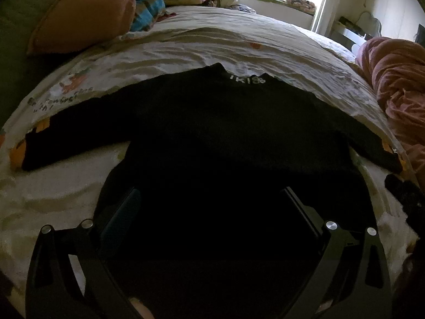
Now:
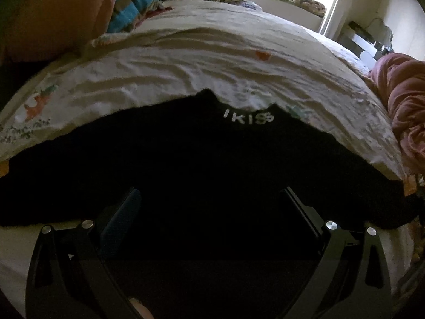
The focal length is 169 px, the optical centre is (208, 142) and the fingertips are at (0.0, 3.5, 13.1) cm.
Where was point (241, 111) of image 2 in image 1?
[241, 77]
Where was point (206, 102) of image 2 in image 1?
[217, 70]
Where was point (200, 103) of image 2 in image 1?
[212, 70]
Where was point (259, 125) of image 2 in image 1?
[255, 84]
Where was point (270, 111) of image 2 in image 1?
[262, 78]
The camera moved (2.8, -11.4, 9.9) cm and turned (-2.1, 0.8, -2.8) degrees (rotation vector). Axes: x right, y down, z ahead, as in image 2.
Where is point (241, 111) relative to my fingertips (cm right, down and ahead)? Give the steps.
Same point in image 1: (241, 77)
Lens distortion: too large to triangulate
Estimated depth ≈ 27.4 cm
Right of the camera ≈ 5.5 cm
Down from the camera ≈ -5.3 cm
Offset = (right, down, depth) − fingertips = (5.5, -5.3, 27.4) − (0.0, 3.5, 13.1) = (5.5, -8.8, 14.3) cm
Between the fingers? no
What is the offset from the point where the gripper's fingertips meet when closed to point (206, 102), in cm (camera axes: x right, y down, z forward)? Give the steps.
Same point in image 1: (217, 70)
Lens distortion: too large to triangulate
Estimated depth ≈ 25.4 cm
Right of the camera ≈ -0.2 cm
Down from the camera ≈ -6.3 cm
Offset = (right, down, depth) − fingertips = (-0.2, -6.3, 25.4) − (0.0, 3.5, 13.1) = (-0.2, -9.8, 12.3) cm
Between the fingers? no
